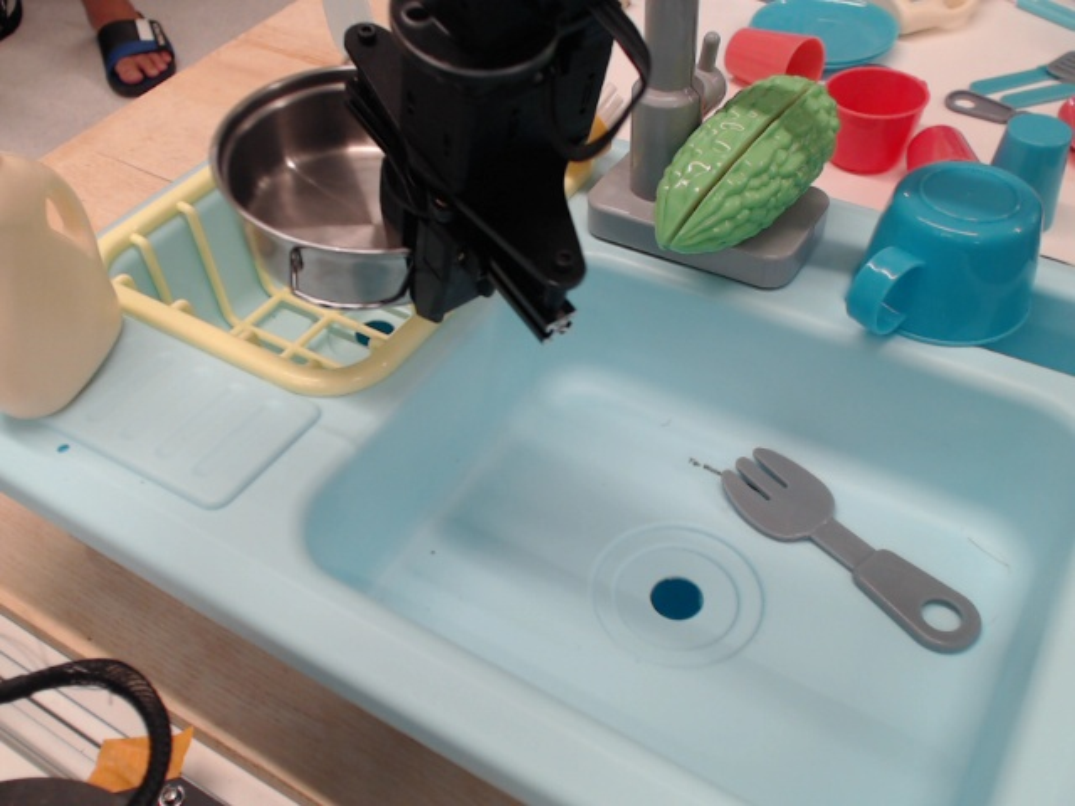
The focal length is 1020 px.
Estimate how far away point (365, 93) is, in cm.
30.1
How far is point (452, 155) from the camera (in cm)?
25.5
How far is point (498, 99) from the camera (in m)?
0.24
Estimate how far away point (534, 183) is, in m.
0.27
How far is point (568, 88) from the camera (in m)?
0.26
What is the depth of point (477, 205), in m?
0.26
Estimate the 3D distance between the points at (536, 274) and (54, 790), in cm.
18.7
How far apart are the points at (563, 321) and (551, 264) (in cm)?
2.4
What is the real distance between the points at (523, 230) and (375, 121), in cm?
7.0
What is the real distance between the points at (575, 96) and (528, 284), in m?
0.05
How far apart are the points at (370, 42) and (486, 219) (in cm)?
6.8
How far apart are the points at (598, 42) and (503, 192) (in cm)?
4.4
